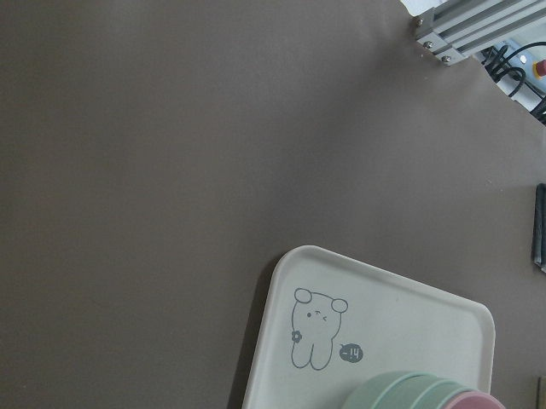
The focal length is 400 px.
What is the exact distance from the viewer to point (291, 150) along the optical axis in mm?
344

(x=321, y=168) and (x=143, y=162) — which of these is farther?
(x=321, y=168)

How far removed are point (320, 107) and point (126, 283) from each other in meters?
0.224

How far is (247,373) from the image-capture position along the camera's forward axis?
30.4 cm

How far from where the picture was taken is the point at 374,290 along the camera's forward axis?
37.8cm

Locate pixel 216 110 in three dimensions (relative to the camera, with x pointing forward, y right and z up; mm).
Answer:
(310, -45, 75)

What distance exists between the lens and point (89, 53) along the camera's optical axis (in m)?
0.265

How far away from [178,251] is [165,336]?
0.059m

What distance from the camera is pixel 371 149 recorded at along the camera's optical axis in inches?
15.55

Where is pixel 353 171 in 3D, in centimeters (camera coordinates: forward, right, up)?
(37.9, 7.7, 3.4)

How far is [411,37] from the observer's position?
0.443 m

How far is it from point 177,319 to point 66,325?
6.9 cm

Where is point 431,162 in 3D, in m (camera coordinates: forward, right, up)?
(0.442, 0.176, 0.050)

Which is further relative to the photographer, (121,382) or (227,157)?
(227,157)

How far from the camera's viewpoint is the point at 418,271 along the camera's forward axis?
41.5cm

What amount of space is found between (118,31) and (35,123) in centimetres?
8.6

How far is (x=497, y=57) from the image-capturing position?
0.619 metres

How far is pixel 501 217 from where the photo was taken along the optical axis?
50.7 cm

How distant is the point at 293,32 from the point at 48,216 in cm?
25.2

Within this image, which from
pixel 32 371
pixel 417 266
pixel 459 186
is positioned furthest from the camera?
pixel 459 186

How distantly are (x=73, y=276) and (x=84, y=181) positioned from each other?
2.38 inches

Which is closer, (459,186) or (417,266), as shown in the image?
(417,266)

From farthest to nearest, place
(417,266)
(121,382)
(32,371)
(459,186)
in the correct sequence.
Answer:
(459,186), (417,266), (121,382), (32,371)
